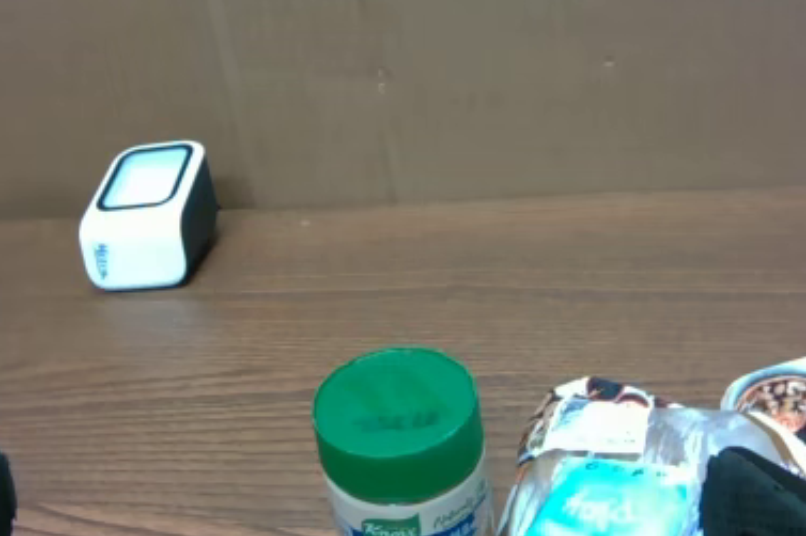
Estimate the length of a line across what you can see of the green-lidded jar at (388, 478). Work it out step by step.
Physical span ≈ 5.8 cm
Endpoints: (328, 486), (483, 466)
Apparent span = √((483 - 328)² + (486 - 466)²) = 156 px
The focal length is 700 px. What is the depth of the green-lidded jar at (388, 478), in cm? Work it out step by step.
Depth = focal length · physical span / apparent span = 700 · 5.8 / 156 = 26.0 cm
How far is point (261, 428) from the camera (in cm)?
39.4
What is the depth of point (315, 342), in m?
0.464
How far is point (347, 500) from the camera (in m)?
0.256
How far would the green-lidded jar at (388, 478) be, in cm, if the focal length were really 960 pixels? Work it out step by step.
Depth = focal length · physical span / apparent span = 960 · 5.8 / 156 = 35.7 cm
